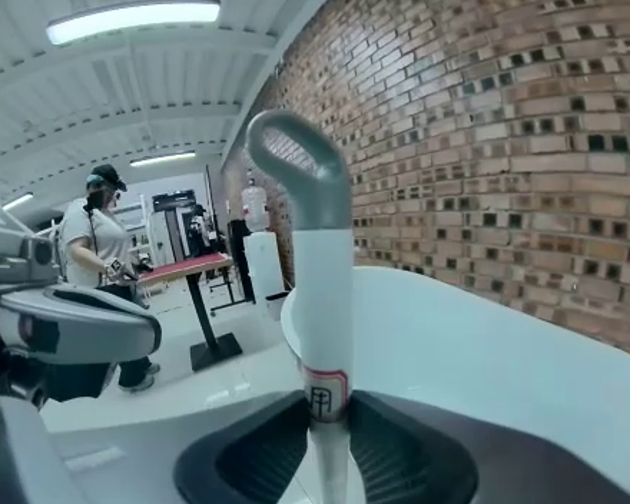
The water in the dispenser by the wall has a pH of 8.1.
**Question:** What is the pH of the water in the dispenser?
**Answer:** The water in the dispenser has a pH of 8.1.

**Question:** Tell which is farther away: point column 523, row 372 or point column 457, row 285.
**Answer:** point column 457, row 285

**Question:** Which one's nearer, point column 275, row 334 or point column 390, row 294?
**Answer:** point column 390, row 294

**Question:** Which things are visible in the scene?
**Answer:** Gripper, white and grey handle, brick wall, person, red-topped table, water dispenser, ceiling lights

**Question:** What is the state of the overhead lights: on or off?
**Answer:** Switched on

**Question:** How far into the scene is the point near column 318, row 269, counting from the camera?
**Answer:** roughly 9.0 centimetres

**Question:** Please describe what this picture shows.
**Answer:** A gripper holds a white handle with a grey looped end beside a white basin-like surface and a brick wall, while a person wearing headgear stands near a red-topped table in the background.

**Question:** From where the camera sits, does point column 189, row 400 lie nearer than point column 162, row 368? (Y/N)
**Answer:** Y

